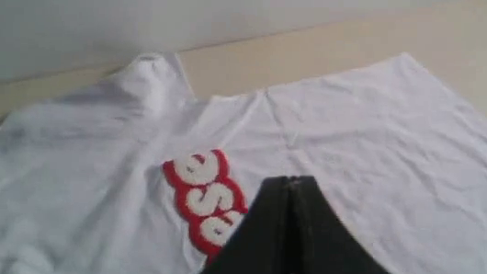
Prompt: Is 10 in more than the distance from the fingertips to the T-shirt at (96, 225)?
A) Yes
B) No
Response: B) No

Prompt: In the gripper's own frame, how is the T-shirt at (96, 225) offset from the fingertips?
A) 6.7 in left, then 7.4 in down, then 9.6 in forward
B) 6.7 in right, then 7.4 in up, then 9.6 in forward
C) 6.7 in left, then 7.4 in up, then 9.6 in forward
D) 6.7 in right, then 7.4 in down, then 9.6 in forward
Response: A) 6.7 in left, then 7.4 in down, then 9.6 in forward

